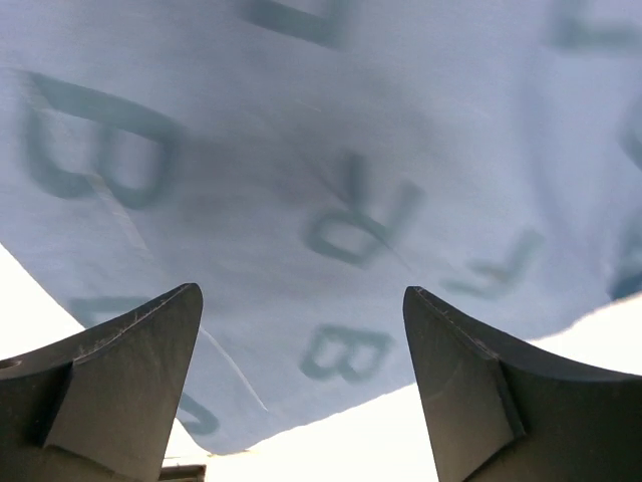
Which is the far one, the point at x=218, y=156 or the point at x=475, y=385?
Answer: The point at x=218, y=156, by depth.
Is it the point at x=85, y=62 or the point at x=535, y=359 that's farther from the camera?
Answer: The point at x=85, y=62 lies farther out.
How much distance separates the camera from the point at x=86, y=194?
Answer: It's roughly 15.6 centimetres from the lens.
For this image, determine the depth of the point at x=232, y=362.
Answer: It's 23.0 centimetres away.
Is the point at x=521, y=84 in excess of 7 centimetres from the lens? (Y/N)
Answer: Y
